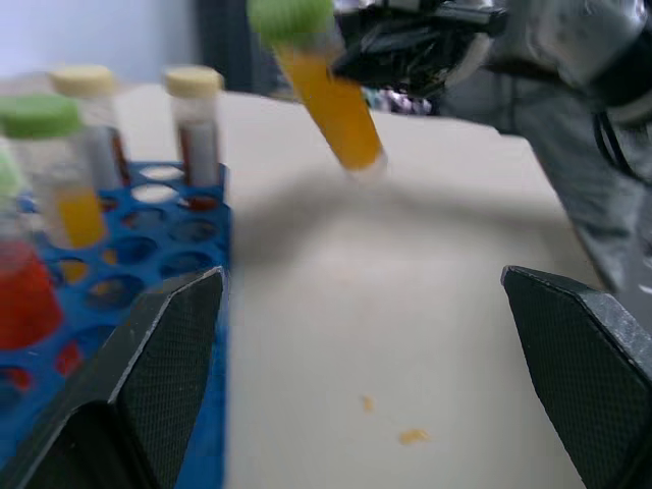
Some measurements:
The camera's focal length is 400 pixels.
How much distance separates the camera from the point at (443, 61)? The camera is 8 in from the point at (443, 61).
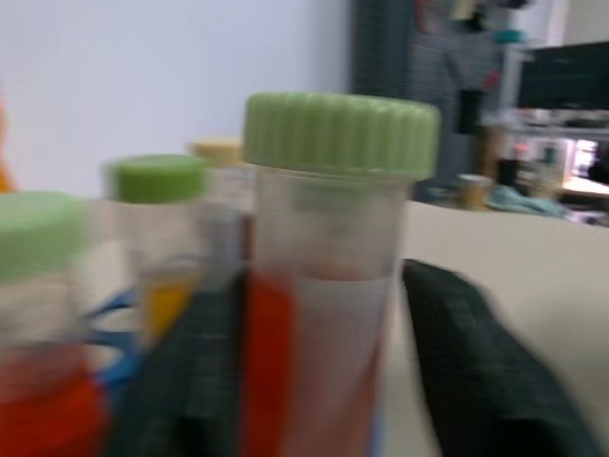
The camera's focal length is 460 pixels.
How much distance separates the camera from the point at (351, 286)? The camera is 3 in from the point at (351, 286).
